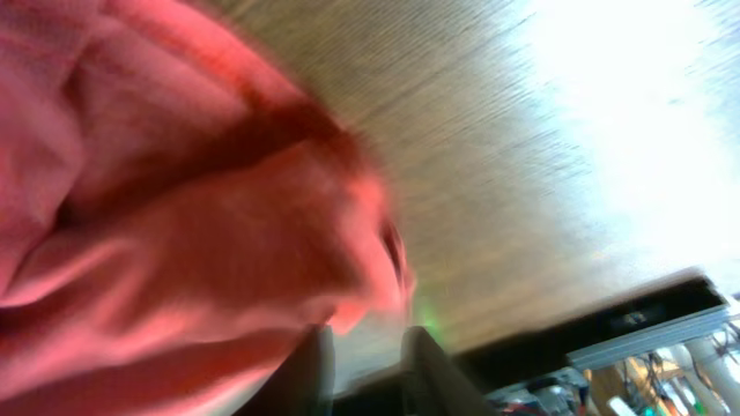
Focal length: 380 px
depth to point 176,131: 0.107 metres
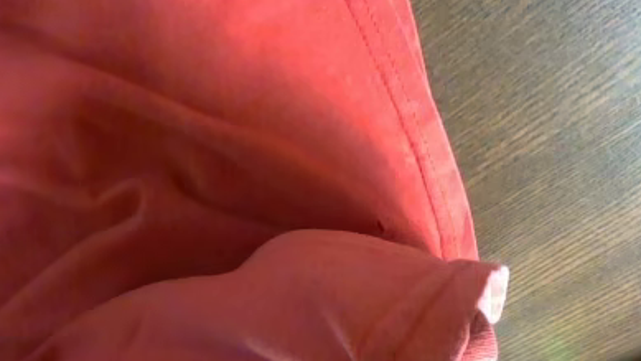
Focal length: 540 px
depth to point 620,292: 0.216 metres
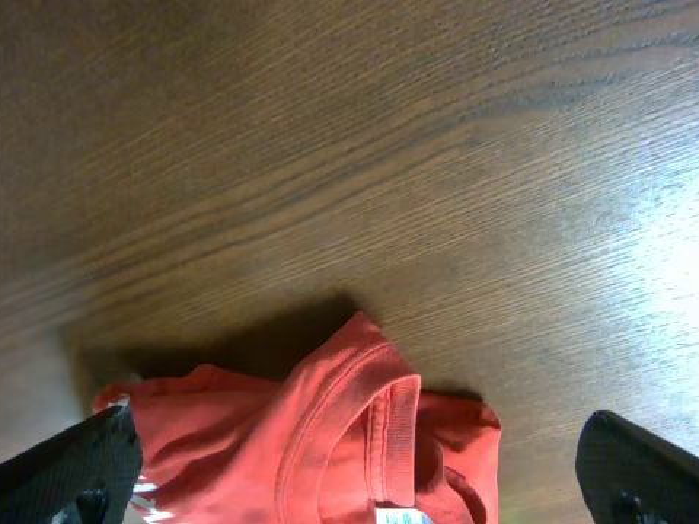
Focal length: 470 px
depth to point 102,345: 0.295 metres
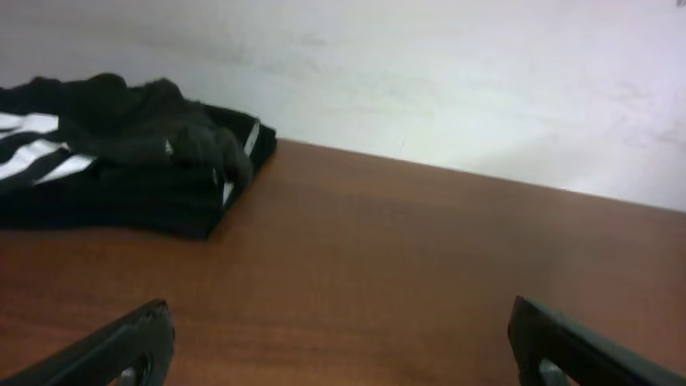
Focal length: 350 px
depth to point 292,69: 0.560 metres
